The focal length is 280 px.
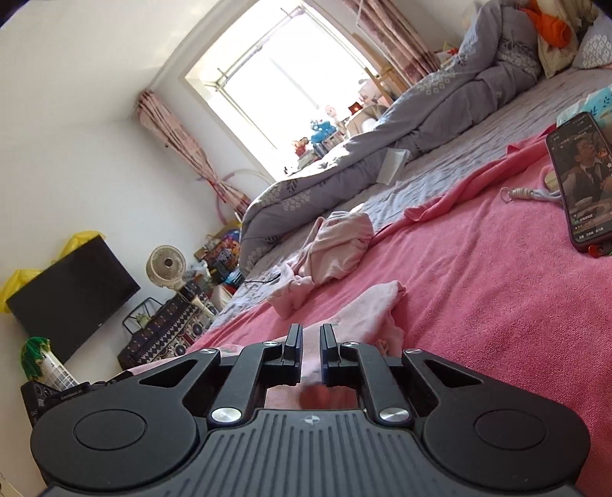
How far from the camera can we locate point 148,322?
1519 millimetres

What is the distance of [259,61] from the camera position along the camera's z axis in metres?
2.614

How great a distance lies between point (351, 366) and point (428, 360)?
2.6 cm

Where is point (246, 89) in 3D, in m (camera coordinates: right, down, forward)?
(-0.754, -2.010, 2.800)

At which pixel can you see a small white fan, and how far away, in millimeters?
[166, 268], 1740 millimeters

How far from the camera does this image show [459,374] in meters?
0.072

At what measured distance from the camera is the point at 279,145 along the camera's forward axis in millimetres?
3011

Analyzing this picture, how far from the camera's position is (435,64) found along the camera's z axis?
164.4 centimetres

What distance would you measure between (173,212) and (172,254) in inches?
30.45

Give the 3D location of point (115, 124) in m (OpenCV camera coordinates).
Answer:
(-1.871, -1.333, 2.005)

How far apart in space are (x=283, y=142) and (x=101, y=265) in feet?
7.487

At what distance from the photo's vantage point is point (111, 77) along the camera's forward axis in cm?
172.4

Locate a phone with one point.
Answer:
(581, 180)

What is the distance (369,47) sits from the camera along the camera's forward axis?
185.0cm

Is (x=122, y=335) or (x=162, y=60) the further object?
(x=162, y=60)

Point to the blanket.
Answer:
[478, 306]

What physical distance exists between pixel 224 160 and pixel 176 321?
1.628 meters

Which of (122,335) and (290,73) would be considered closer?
(122,335)

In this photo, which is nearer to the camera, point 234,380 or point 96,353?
point 234,380

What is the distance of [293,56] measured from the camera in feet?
8.356
